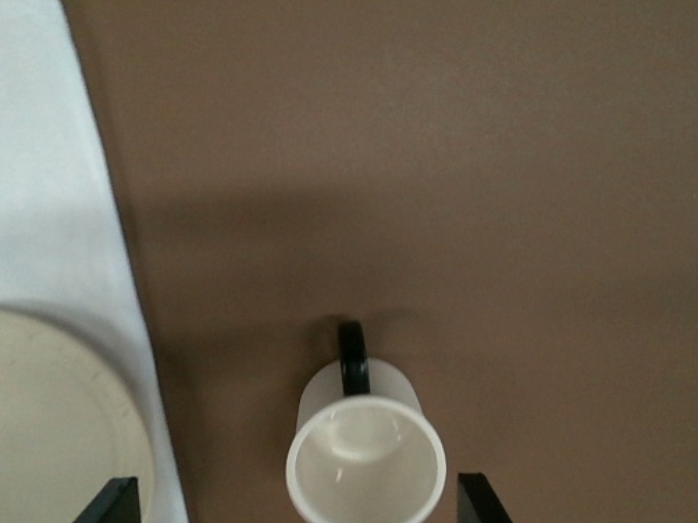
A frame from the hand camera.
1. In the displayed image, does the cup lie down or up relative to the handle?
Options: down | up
down
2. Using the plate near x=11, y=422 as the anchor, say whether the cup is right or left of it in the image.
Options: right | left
right
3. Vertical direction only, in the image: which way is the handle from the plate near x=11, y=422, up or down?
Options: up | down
up
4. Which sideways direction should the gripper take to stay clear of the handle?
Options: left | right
left
